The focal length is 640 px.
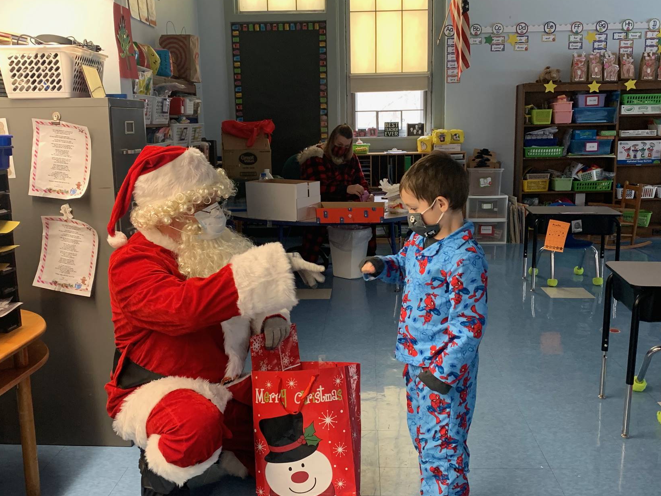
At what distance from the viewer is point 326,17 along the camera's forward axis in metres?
7.58

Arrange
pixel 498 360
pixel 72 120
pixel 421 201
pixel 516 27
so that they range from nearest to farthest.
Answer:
pixel 421 201 → pixel 72 120 → pixel 498 360 → pixel 516 27

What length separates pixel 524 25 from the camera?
24.6 feet

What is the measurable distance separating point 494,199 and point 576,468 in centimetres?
497

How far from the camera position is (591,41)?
747 cm

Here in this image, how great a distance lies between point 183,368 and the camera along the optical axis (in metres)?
2.25

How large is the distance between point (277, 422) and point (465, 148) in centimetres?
615

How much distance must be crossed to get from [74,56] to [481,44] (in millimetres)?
5915

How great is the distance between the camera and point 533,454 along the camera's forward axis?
8.75 ft

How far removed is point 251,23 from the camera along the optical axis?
7620 millimetres

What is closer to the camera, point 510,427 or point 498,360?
point 510,427

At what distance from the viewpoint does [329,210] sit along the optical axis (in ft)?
16.1

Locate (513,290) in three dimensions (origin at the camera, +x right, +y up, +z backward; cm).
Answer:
(151, -35, -529)

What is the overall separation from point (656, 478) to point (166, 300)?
6.45 feet

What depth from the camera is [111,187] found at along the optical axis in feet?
8.52

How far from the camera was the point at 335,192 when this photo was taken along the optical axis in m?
5.60

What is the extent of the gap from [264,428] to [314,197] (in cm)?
323

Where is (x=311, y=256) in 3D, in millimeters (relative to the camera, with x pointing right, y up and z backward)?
(-176, -79, -5859)

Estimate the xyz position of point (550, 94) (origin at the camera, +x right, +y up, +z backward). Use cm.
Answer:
(258, 179, -755)

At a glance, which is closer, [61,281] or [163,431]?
[163,431]

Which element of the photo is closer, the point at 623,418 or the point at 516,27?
the point at 623,418

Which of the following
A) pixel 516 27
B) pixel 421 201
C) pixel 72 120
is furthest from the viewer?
pixel 516 27

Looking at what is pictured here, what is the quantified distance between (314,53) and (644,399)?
569cm
